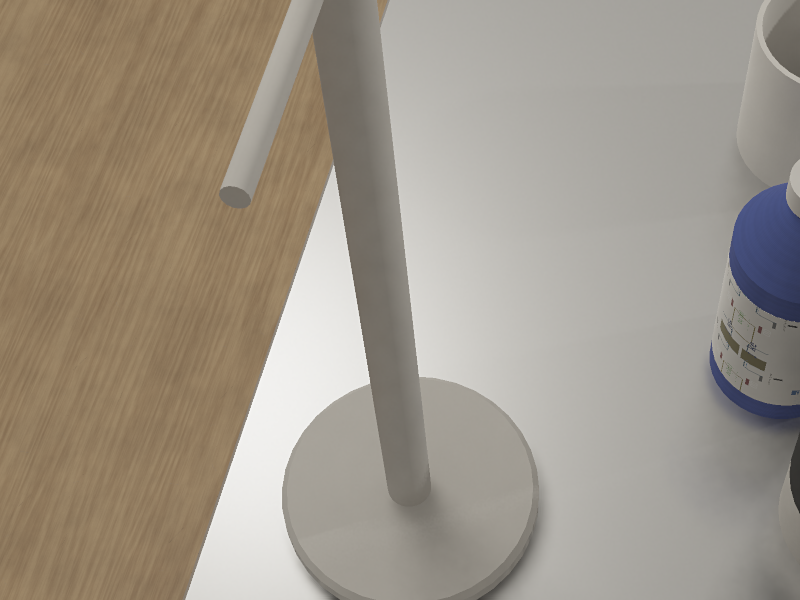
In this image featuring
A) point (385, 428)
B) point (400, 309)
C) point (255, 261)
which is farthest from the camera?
point (255, 261)

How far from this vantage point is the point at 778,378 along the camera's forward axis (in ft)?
2.610

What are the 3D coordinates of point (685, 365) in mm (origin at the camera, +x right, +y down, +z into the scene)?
(150, 34, 850)

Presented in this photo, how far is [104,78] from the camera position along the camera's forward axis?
190.0cm

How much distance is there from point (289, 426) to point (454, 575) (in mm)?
125

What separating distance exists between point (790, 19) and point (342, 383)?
0.316 meters

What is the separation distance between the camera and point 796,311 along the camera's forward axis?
74.2 centimetres

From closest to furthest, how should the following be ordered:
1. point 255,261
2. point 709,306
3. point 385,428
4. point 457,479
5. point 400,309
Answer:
point 400,309 < point 385,428 < point 457,479 < point 709,306 < point 255,261

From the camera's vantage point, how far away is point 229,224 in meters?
1.779

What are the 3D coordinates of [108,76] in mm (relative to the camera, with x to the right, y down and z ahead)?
(-342, -262, 1901)

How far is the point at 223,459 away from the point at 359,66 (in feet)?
3.761

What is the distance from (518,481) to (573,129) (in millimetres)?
233

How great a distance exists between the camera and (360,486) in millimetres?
810

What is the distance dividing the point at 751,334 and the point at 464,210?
0.200m

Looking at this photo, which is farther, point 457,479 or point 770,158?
point 770,158

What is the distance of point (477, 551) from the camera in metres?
0.788

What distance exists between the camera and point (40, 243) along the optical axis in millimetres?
1782

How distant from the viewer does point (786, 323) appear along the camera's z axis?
752 mm

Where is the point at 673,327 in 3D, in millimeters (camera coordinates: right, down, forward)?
(146, 15, 863)

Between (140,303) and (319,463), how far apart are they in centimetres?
94.7

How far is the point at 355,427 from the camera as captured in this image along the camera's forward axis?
828mm

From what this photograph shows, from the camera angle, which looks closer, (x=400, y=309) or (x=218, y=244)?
(x=400, y=309)

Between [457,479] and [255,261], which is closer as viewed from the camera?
[457,479]
